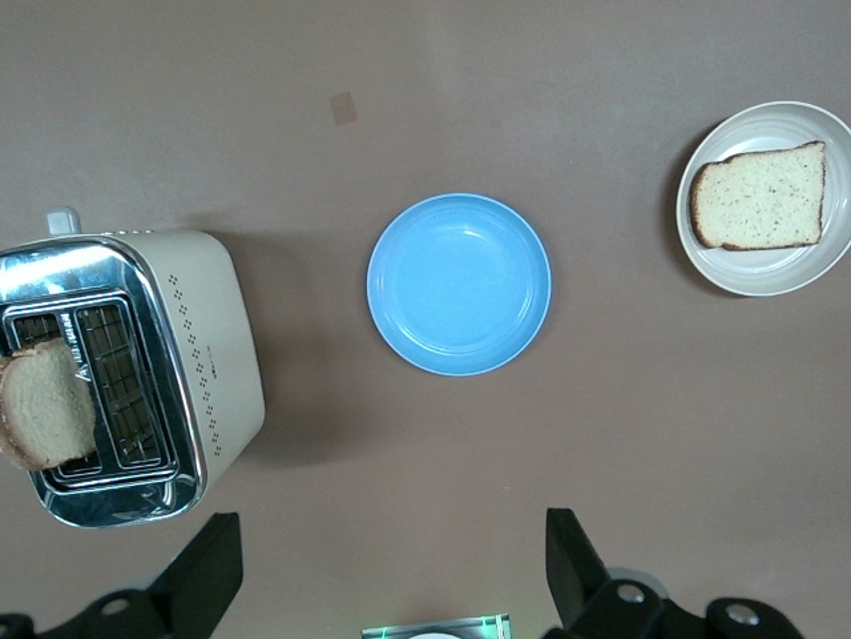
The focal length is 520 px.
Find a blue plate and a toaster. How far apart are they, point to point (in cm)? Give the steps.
Blue plate: at (459, 285), depth ~ 57.5 cm
Toaster: at (146, 306), depth ~ 40.7 cm
Offset across the image ~ 25.9 cm
Depth offset = 57.5 - 40.7 = 16.8 cm
Distance = sqrt(offset across the image**2 + depth offset**2) = sqrt(25.9**2 + 16.8**2) = 30.9 cm
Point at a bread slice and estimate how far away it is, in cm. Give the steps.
Location: (751, 200)
Opposite edges: (689, 202), (823, 192)
Size in the image = sqrt((823 - 689)**2 + (202 - 192)**2) = 134 px
Actual size ~ 13.7 cm
Depth = focal length * actual size / size in the image = 520 * 13.7 / 134 = 53.2 cm
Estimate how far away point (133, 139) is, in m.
0.55
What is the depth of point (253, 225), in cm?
57.1
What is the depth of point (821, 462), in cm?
62.0
